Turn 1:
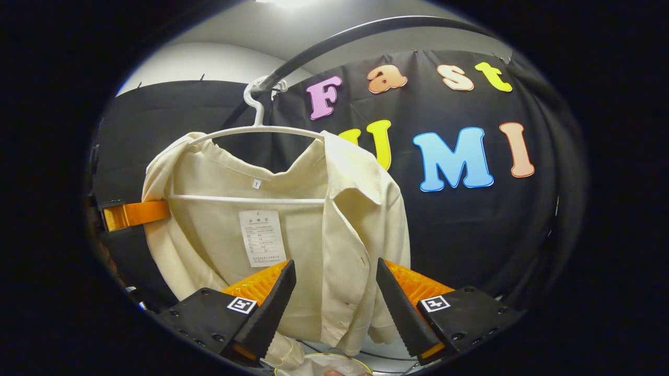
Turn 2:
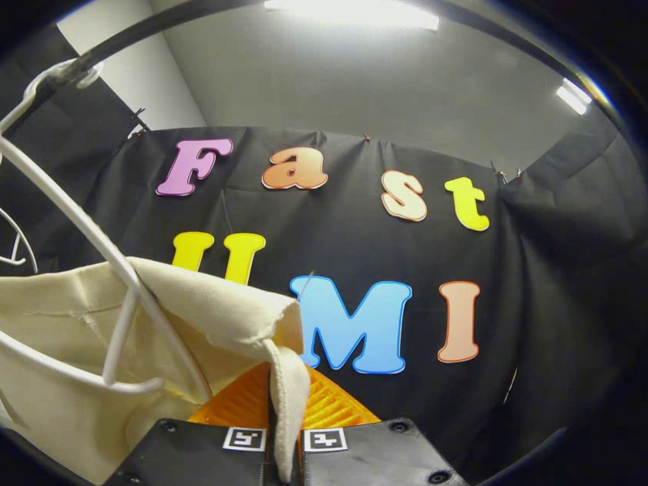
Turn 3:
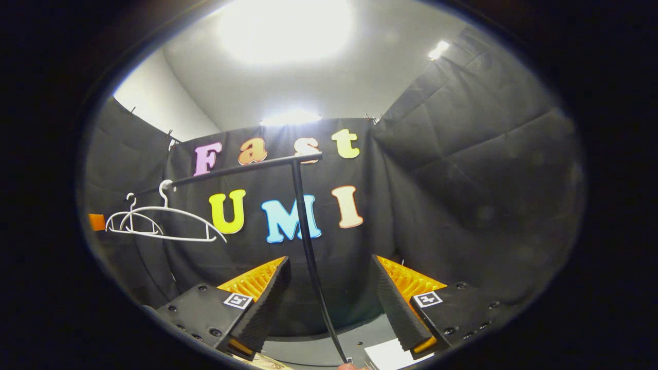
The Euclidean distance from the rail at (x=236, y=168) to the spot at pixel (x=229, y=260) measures 87.0 centimetres.
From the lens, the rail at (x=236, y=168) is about 31.4 centimetres away.
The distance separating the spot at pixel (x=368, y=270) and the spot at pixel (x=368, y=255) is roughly 11.3 centimetres.
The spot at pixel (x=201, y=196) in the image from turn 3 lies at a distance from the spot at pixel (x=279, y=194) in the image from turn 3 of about 62.6 centimetres.
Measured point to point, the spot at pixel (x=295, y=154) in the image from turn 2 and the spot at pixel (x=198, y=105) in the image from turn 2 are 217.6 centimetres apart.
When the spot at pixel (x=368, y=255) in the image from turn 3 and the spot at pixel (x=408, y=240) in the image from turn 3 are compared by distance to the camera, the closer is the spot at pixel (x=408, y=240) in the image from turn 3.
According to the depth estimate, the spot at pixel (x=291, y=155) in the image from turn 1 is 104.0 centimetres from the camera.
